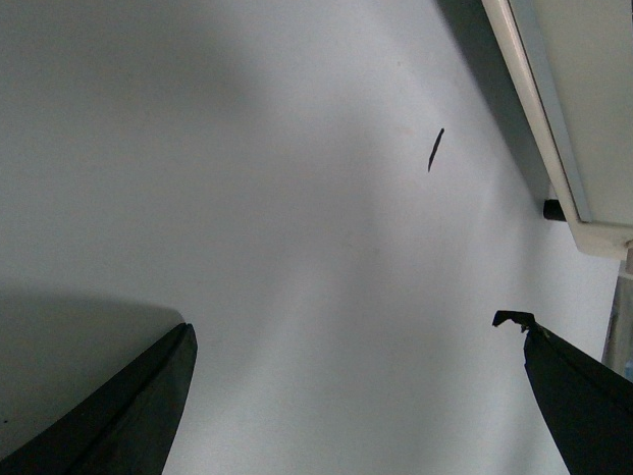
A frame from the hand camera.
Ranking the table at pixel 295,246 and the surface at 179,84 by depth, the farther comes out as the table at pixel 295,246.
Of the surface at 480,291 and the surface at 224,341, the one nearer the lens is the surface at 224,341.
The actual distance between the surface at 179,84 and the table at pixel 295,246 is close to 5 cm.
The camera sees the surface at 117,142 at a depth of 8 cm.
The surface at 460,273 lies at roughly 21 cm from the camera.
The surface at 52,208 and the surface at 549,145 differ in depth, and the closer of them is the surface at 52,208.
